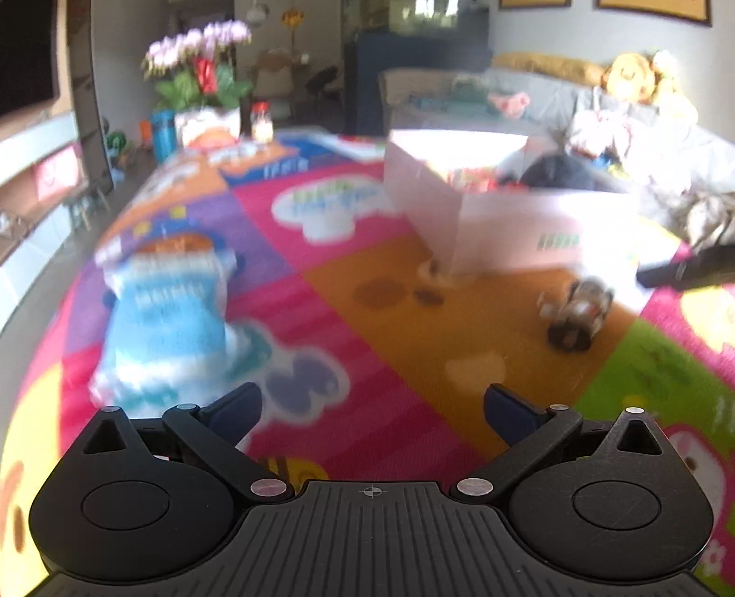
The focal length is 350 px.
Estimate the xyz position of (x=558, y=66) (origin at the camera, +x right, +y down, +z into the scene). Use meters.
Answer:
(0.919, -1.128, 1.229)

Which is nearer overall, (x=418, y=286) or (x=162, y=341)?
(x=162, y=341)

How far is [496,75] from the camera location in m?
1.673

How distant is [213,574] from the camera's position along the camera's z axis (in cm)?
3.5

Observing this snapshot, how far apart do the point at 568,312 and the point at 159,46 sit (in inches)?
55.41

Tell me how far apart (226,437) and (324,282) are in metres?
0.157

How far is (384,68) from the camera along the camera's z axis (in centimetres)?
181.1

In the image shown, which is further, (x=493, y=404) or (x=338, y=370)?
(x=338, y=370)

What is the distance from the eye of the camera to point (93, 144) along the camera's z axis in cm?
175.4

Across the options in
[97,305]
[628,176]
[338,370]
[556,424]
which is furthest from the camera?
[628,176]

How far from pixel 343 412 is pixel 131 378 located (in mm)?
106

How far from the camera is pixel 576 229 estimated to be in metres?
0.248

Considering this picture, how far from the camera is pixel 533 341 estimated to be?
20.1cm

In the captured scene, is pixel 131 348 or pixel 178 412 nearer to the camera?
pixel 178 412

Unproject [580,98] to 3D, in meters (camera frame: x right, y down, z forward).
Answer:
(0.958, -0.907, 1.174)

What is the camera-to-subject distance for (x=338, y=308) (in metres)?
0.226

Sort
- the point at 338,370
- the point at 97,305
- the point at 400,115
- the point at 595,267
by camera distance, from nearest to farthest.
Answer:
the point at 338,370, the point at 97,305, the point at 595,267, the point at 400,115

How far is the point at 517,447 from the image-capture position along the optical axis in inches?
2.88

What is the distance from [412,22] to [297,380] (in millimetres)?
2581

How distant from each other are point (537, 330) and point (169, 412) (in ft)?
0.682

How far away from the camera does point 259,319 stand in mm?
216

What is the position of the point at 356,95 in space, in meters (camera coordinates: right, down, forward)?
(-0.072, -1.278, 1.936)

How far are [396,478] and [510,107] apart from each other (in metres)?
1.729
